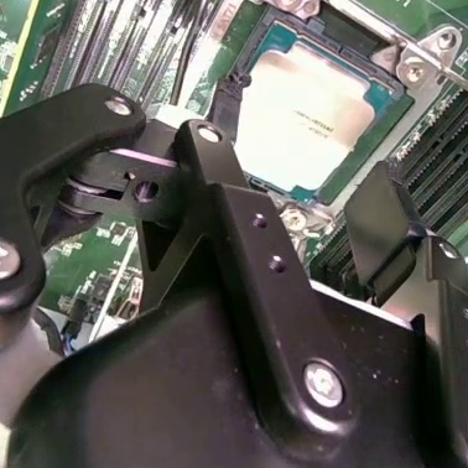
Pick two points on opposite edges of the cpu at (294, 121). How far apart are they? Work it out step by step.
Real size ~ 4.8 cm
Edge pixels: (261, 176), (335, 56)
Size in pixels = sqrt((335 - 261)**2 + (176 - 56)**2) = 141 px
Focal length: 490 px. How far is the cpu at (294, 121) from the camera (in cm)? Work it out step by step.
Distance = focal length * real size / size in pixels = 490 * 4.8 / 141 = 16.7 cm
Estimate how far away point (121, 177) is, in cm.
10.1
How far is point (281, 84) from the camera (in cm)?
15.4
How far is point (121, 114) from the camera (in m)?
0.103
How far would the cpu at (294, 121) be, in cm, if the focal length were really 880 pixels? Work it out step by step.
Distance = focal length * real size / size in pixels = 880 * 4.8 / 141 = 30.0 cm
